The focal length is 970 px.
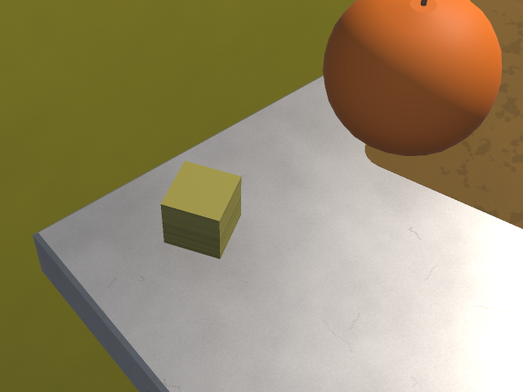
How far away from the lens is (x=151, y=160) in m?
0.716

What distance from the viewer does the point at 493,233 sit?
0.416 metres

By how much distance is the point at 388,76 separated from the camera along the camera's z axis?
0.394m

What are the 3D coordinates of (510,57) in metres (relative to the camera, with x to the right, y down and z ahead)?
(0.126, -0.070, 0.490)

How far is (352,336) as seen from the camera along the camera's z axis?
38.1 centimetres

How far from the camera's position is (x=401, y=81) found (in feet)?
1.289

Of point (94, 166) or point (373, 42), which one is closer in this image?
point (373, 42)

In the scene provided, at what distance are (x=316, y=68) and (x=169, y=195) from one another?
1.346ft

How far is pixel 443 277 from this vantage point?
40.1cm

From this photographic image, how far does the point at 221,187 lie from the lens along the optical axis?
15.60 inches

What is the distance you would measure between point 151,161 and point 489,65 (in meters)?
0.361

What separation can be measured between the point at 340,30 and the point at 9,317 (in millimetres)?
413

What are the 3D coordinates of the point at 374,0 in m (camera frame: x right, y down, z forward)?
(0.048, -0.083, 0.410)

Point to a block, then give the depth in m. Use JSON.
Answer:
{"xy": [201, 209], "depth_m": 0.388}

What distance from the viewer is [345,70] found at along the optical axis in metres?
0.406

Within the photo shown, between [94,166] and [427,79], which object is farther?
[94,166]

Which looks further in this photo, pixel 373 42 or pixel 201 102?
pixel 201 102
